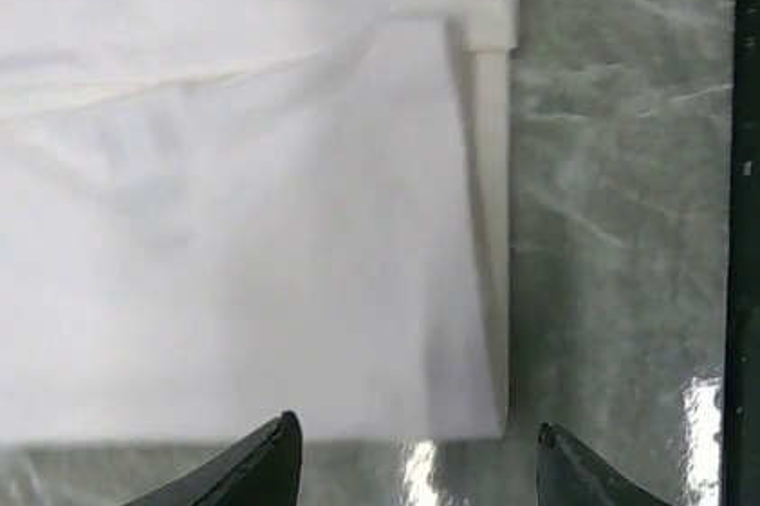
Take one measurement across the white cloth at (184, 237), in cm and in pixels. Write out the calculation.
Physical span ≈ 12.5 cm
Opposite edges: (183, 84), (187, 440)
Apparent span = √((187 - 183)² + (440 - 84)²) = 356 px
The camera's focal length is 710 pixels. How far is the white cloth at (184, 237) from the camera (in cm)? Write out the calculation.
Distance from the camera = focal length · physical span / apparent span = 710 · 12.5 / 356 = 24.9 cm
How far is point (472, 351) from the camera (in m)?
0.232
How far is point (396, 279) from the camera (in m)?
0.235
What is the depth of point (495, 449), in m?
0.231
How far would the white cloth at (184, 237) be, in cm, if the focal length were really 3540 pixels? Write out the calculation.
Distance from the camera = focal length · physical span / apparent span = 3540 · 12.5 / 356 = 124.3 cm
